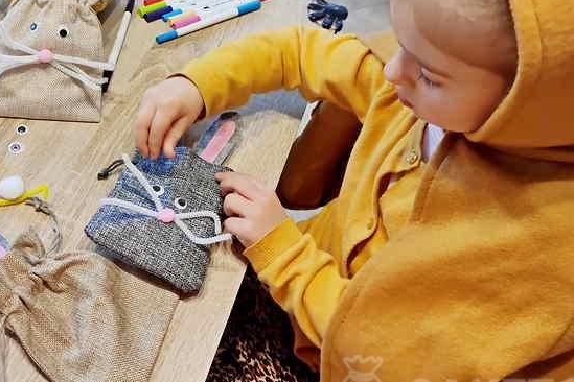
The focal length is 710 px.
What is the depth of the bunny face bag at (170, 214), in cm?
62.8
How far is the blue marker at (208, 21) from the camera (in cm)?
83.2
